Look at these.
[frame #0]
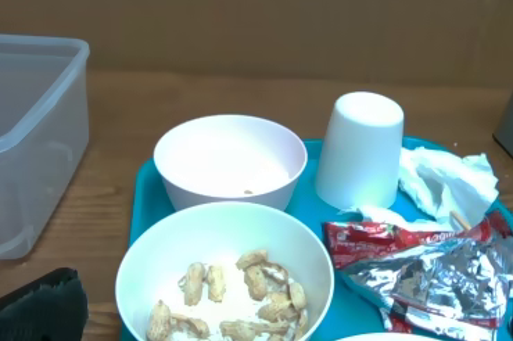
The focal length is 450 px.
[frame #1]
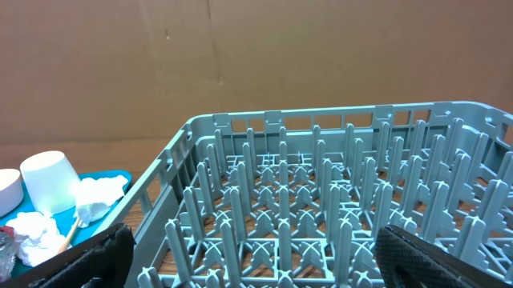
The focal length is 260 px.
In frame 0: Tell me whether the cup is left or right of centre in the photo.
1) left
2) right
2
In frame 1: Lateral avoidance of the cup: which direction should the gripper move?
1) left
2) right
2
